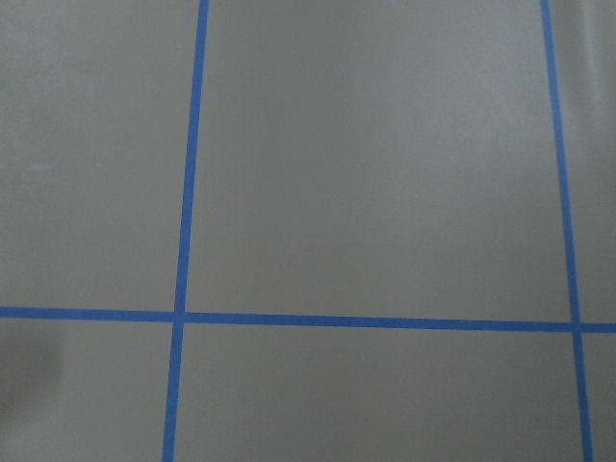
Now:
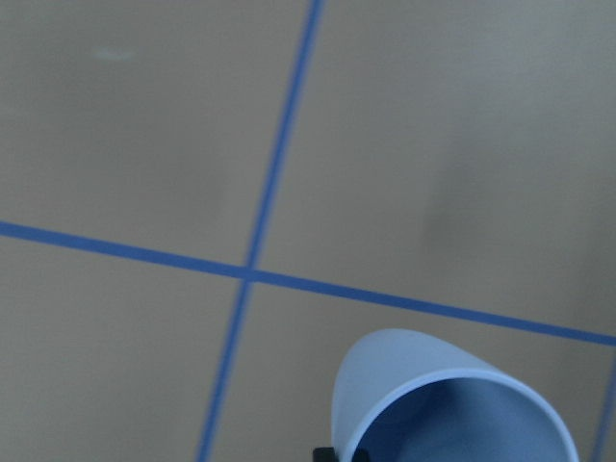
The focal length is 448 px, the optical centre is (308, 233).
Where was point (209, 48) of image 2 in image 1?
[121, 137]
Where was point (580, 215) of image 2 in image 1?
[486, 212]
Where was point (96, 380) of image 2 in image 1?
[50, 428]
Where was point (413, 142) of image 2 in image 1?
[306, 178]
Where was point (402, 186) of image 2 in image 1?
[304, 216]
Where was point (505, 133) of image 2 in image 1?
[391, 155]
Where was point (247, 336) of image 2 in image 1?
[181, 371]
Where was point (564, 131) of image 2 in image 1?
[448, 143]
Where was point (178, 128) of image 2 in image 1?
[102, 202]
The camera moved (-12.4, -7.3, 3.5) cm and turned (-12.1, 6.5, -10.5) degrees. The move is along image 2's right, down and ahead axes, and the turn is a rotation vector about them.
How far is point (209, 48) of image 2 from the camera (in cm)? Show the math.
Same point in image 1: (121, 137)
Lens distortion: small
Without the rotation = (121, 137) rotated by (12.1, -6.5, 10.5) degrees = (73, -20)
Parallax in x = 73 - 209 = -136 px
Pixels from centre = 73 - 308 = -235 px
Depth = (focal length * move right - pixels from centre * move ahead) / parallax = (448 * (-12.4) - (-235) * 3.5) / (-136) = (-5555.2 - (-822.5)) / (-136) = -4732.7 / (-136) = 34.8 cm
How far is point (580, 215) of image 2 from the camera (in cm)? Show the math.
Same point in image 1: (486, 212)
Lens distortion: small
Without the rotation = (486, 212) rotated by (12.1, -6.5, 10.5) degrees = (443, 146)
Parallax in x = 443 - 580 = -137 px
Pixels from centre = 443 - 308 = 135 px
Depth = (focal length * move right - pixels from centre * move ahead) / parallax = (448 * (-12.4) - 135 * 3.5) / (-137) = (-5555.2 - 472.5) / (-137) = -6027.7 / (-137) = 44.0 cm
